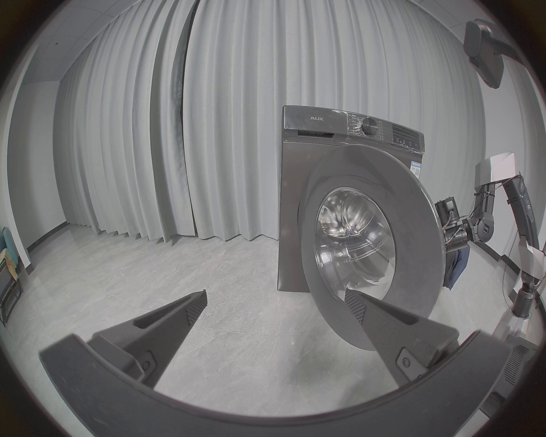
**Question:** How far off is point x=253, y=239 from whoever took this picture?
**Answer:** 1.226 meters or so.

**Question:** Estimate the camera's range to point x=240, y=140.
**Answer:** Point x=240, y=140 sits about 0.911 meters away.

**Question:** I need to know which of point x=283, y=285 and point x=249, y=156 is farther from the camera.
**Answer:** Point x=249, y=156, by depth.

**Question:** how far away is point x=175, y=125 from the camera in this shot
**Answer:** Depth: 0.819 meters.

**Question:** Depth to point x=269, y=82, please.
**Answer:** Around 0.751 meters.

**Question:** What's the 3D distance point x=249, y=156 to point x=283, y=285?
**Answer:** The distance is about 0.826 meters.

